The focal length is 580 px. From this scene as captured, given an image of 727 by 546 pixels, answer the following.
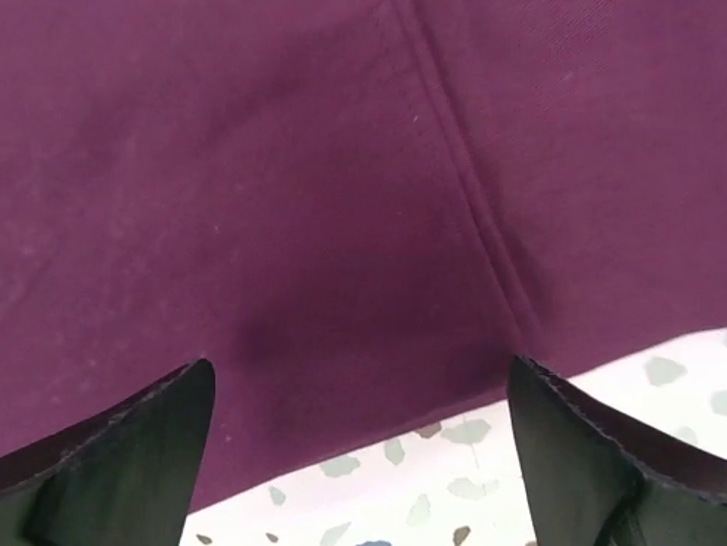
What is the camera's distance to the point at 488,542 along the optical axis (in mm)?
217

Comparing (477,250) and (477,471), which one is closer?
(477,250)

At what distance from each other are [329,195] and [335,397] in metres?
0.07

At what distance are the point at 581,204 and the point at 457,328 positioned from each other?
55 mm

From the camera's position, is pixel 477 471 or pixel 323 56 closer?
pixel 323 56

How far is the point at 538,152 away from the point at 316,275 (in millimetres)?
77

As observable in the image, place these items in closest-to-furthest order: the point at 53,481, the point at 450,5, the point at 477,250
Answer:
1. the point at 53,481
2. the point at 450,5
3. the point at 477,250

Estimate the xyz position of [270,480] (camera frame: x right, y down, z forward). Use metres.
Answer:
(-0.033, 0.075, 0.209)

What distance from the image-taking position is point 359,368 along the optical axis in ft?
0.62

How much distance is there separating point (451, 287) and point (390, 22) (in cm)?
8.0

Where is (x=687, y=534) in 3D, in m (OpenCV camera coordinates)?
(0.035, 0.029, 0.060)

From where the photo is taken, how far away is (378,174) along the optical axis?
171 millimetres

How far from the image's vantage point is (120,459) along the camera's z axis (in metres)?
0.10

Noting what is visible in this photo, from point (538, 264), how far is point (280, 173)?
0.277 ft

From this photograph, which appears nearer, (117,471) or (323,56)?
(117,471)

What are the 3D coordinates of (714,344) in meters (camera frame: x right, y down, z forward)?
(0.121, 0.025, 0.190)

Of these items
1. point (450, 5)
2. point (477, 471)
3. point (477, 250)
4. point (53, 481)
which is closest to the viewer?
point (53, 481)

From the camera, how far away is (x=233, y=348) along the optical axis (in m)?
0.19

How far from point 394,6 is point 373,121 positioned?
0.103 ft

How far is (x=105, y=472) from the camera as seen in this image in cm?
9.1

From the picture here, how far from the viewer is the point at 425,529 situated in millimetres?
215

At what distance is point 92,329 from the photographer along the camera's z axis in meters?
0.19

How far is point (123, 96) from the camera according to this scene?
16.4 centimetres
